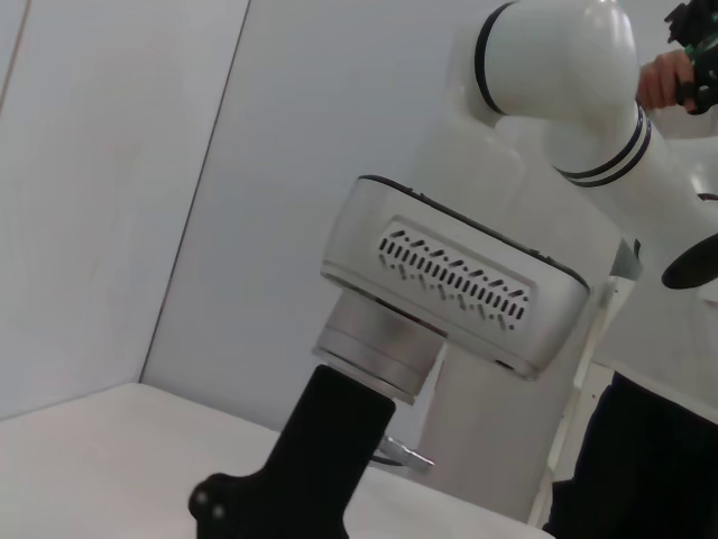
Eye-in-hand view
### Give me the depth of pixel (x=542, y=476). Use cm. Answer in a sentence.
The estimated depth of pixel (x=542, y=476) from the camera is 197 centimetres.

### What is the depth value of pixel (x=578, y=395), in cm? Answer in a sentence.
Relative to the camera, pixel (x=578, y=395) sits at a depth of 191 centimetres.

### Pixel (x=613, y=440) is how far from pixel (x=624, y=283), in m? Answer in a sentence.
Pixel (x=624, y=283) and pixel (x=613, y=440) sit about 0.80 metres from each other.

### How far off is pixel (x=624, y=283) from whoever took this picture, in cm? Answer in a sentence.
The camera is separated from pixel (x=624, y=283) by 193 centimetres.

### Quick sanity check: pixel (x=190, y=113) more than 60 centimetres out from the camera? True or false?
True.

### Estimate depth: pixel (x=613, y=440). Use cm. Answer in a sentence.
The camera is separated from pixel (x=613, y=440) by 124 centimetres.

